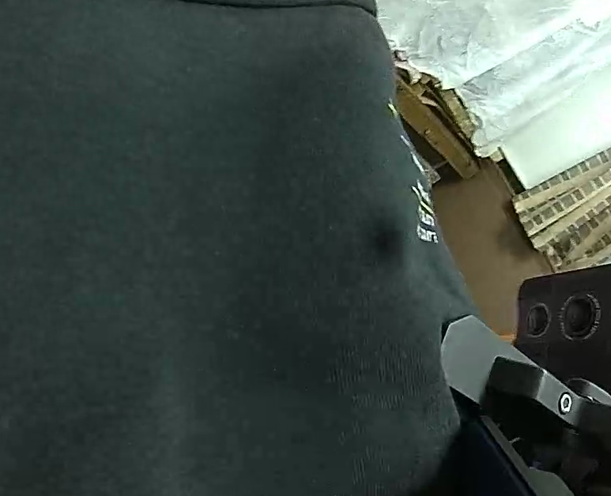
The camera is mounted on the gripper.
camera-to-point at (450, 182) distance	5.9 ft.
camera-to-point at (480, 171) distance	5.8 ft.
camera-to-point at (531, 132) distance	5.4 ft.
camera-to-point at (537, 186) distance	5.3 ft.
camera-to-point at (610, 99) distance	4.9 ft.
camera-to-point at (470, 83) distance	4.5 ft.
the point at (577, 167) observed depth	5.0 ft.
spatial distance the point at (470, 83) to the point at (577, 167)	1.7 ft.
